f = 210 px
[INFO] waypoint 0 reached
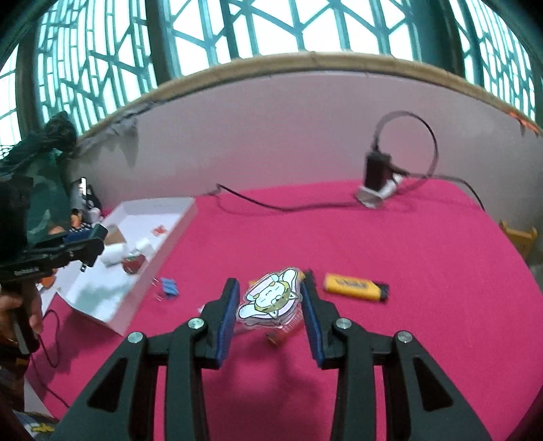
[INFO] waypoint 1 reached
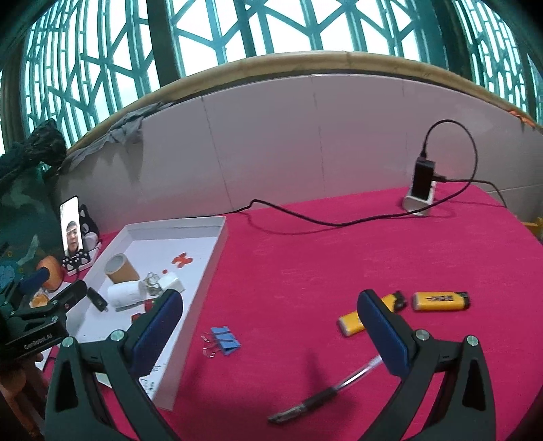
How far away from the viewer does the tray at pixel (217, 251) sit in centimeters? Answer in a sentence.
The camera is separated from the tray at pixel (217, 251) by 30.6 cm.
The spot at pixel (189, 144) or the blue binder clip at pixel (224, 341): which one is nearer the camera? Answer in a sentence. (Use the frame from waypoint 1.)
Looking at the spot at pixel (189, 144) and the blue binder clip at pixel (224, 341), the camera sits closer to the blue binder clip at pixel (224, 341).
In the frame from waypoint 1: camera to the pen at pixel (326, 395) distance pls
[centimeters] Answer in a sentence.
The distance between the lens and the pen at pixel (326, 395) is 13.3 cm.
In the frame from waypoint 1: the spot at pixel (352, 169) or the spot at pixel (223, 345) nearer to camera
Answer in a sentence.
Between the spot at pixel (223, 345) and the spot at pixel (352, 169), the nearer to the camera turns out to be the spot at pixel (223, 345).
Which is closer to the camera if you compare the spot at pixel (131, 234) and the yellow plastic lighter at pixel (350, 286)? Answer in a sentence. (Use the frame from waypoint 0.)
Comparing how far the spot at pixel (131, 234) and the yellow plastic lighter at pixel (350, 286) are from the camera, the nearer is the yellow plastic lighter at pixel (350, 286).
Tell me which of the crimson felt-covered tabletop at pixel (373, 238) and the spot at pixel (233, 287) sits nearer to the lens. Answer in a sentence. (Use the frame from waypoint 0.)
From the camera's viewpoint, the closer of the crimson felt-covered tabletop at pixel (373, 238) and the spot at pixel (233, 287) is the spot at pixel (233, 287).
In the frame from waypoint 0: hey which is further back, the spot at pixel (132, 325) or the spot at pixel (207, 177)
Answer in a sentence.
Ranking the spot at pixel (132, 325) and the spot at pixel (207, 177) by depth, the farther comes out as the spot at pixel (207, 177).
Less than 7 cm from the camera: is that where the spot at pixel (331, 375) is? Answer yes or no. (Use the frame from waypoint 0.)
no
